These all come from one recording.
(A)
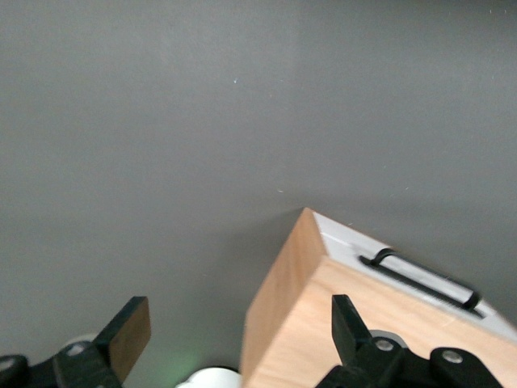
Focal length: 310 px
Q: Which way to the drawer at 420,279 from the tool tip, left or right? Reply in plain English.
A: It's right for the drawer at 420,279.
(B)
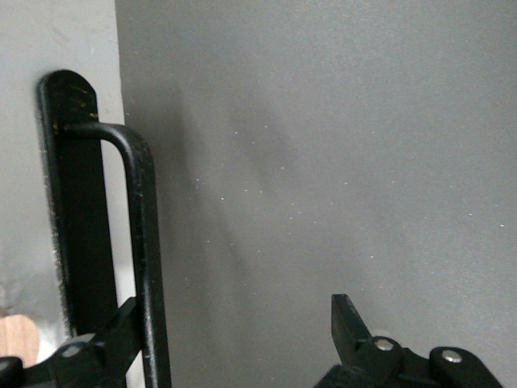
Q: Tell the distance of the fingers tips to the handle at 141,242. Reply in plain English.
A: Roughly 6.8 centimeters.
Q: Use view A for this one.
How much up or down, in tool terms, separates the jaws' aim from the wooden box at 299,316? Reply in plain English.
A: 11.1 centimeters down relative to the gripper axis.
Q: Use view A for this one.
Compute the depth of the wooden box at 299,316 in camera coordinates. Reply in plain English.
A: The camera is 40.2 centimeters from the wooden box at 299,316.
